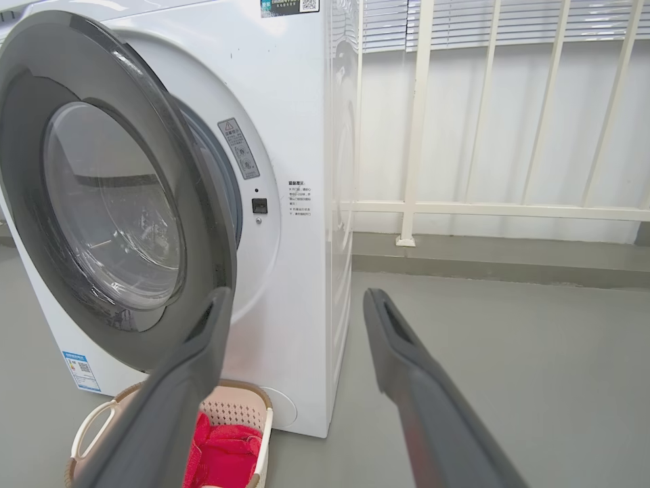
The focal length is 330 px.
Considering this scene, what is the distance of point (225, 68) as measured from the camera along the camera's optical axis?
376 mm

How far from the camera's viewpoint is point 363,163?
1253 mm

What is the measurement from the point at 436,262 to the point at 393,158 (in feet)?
1.319

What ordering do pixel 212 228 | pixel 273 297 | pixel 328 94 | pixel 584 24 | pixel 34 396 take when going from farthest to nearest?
1. pixel 584 24
2. pixel 34 396
3. pixel 273 297
4. pixel 328 94
5. pixel 212 228

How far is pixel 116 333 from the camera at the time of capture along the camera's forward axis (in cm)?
50.1

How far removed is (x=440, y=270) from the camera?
1220mm

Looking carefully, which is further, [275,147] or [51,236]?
[51,236]

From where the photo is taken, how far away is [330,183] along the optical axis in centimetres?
43.8

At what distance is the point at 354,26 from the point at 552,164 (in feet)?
3.130

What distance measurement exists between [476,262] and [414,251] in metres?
0.206

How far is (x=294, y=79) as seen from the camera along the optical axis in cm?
37.3

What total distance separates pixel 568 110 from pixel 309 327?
118.5 cm

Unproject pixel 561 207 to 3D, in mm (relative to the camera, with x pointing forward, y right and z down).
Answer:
(1198, 796, -126)

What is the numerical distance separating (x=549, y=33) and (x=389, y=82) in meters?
0.476

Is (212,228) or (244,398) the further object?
(244,398)

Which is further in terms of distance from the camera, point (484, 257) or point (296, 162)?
point (484, 257)

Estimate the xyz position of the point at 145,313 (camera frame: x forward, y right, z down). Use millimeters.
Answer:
(476, -276, 107)

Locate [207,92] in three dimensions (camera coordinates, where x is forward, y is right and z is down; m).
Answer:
(0.402, -0.150, -0.193)

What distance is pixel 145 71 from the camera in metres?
0.286

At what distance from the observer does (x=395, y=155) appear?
123.0 cm

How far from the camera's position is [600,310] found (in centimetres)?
102.6

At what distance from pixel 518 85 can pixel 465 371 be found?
36.26 inches

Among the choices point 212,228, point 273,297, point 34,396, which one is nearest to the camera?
point 212,228
